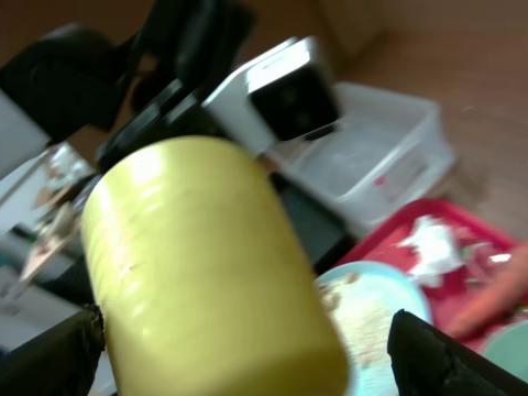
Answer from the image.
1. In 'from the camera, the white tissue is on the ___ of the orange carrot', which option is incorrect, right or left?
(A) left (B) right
B
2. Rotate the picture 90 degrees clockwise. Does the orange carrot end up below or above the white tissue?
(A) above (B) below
B
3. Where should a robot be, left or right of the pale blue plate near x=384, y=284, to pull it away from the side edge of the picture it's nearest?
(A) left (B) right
A
